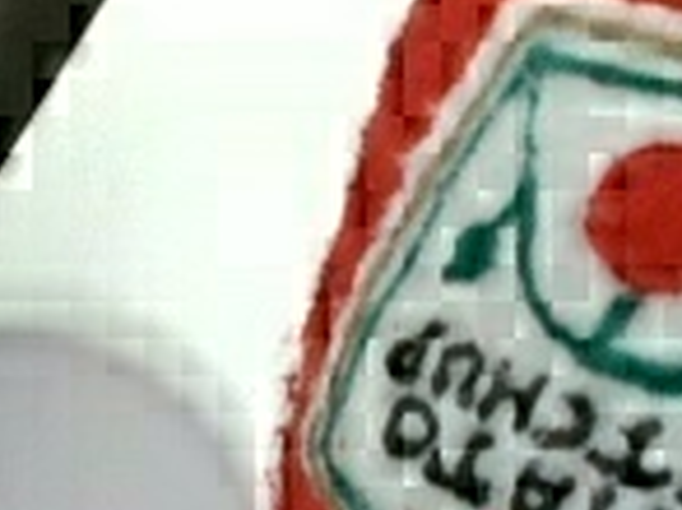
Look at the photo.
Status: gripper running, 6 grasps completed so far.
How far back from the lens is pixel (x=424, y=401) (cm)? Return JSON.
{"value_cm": 14.4}
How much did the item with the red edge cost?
The photo can't tell.
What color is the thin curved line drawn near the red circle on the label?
The thin curved line is dark green.
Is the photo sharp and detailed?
No, it is blurry and blocky, with visible compression squares.
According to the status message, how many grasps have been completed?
The status message says 6 grasps have been completed.
